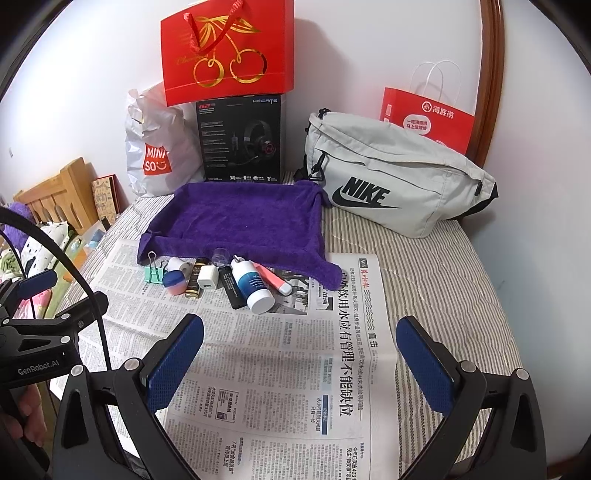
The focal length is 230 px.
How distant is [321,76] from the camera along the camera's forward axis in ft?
1.460

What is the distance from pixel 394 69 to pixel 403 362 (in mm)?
637

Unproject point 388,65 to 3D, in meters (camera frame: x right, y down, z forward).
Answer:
(0.223, -0.473, 0.399)

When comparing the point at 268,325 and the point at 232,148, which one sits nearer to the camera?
the point at 268,325

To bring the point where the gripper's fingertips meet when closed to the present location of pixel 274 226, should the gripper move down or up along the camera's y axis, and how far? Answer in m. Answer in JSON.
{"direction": "up", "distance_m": 0.083}

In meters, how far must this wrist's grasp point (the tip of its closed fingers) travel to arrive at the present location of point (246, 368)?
0.165

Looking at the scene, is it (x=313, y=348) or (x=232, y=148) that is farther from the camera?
(x=232, y=148)

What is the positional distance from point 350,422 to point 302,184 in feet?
1.497

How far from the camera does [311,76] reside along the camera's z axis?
448 millimetres

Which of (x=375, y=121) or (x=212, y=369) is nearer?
(x=212, y=369)

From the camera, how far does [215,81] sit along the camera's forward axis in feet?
1.211

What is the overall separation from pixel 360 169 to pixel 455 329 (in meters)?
0.334

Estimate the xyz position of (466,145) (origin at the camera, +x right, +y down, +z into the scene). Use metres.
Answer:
(0.426, -0.272, 0.421)

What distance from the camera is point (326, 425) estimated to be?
19.5 cm

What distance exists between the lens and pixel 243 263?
32.4 centimetres

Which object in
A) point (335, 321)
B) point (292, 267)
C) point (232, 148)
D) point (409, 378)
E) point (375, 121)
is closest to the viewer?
point (409, 378)

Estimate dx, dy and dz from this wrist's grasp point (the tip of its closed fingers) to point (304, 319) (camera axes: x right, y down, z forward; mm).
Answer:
(5, 56, 168)

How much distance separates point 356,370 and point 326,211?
338 mm

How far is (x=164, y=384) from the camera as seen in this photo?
2.47 inches

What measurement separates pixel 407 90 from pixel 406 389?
0.651 metres

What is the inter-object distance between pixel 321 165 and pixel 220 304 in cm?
32.4

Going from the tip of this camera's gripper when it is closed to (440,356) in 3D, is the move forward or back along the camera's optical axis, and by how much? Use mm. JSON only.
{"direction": "back", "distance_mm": 60}

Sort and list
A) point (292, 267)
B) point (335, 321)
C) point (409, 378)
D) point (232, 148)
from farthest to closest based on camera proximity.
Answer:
point (232, 148)
point (292, 267)
point (335, 321)
point (409, 378)

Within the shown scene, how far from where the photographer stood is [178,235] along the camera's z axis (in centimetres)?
40.8

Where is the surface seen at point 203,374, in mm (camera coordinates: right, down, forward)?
(-118, 149, 228)

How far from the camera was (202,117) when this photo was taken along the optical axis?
1.438ft

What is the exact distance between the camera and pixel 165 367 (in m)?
0.067
